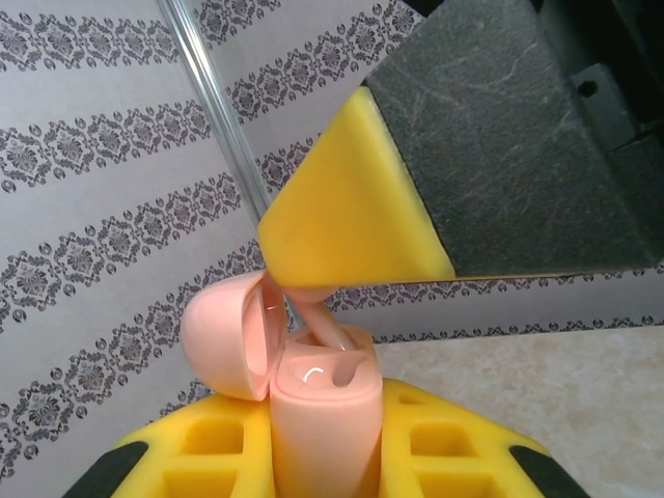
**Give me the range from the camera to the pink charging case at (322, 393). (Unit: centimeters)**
~6.6 cm.

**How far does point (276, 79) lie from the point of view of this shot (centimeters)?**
~67.6 cm.

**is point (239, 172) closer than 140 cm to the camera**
Yes.

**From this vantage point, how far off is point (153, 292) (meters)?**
~0.587 m.

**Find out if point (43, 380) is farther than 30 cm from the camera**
Yes.

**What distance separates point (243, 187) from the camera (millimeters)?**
~766 mm.

